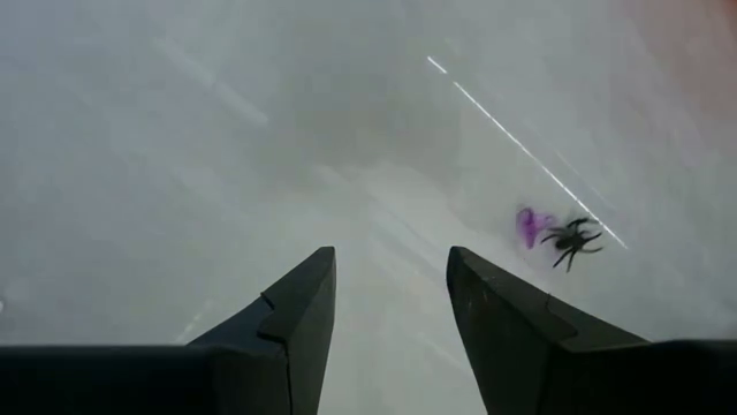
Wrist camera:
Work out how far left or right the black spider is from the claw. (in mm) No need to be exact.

109mm right

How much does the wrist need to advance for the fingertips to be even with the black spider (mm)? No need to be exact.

103mm

